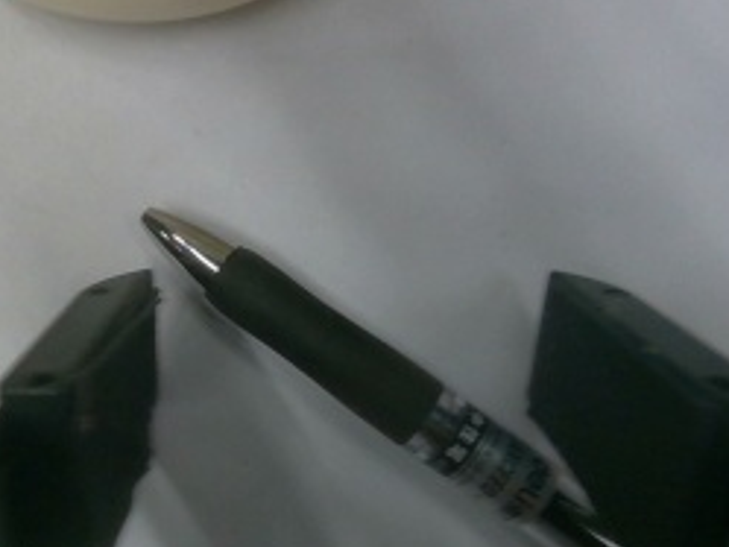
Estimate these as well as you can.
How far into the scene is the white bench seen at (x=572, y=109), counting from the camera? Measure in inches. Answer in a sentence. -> The depth of the white bench seen at (x=572, y=109) is 4.7 in.
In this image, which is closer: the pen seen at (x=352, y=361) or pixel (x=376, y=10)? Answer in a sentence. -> In the depth comparison of the pen seen at (x=352, y=361) and pixel (x=376, y=10), the closer one is the pen seen at (x=352, y=361).
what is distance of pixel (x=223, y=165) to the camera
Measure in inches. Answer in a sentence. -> Pixel (x=223, y=165) lies at roughly 4.3 in from the camera.
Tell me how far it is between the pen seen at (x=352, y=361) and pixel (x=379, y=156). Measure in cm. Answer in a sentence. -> The distance separating the pen seen at (x=352, y=361) and pixel (x=379, y=156) is roughly 3.8 cm.
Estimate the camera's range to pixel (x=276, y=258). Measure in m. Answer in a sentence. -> Seen from the camera, pixel (x=276, y=258) lies at a depth of 0.109 m.
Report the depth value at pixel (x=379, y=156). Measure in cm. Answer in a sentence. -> The z-distance from the camera to pixel (x=379, y=156) is 11.3 cm.
